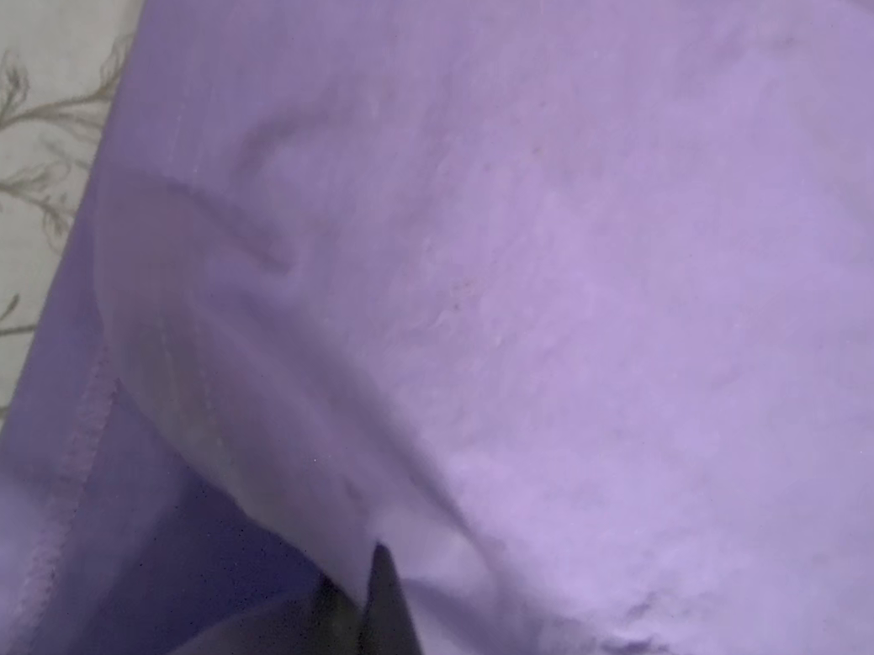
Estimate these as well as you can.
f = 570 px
Measured from the fingertips in the gripper frame, the purple cloth located at (627,247) lies 78 mm to the right, 19 mm up and 81 mm forward.
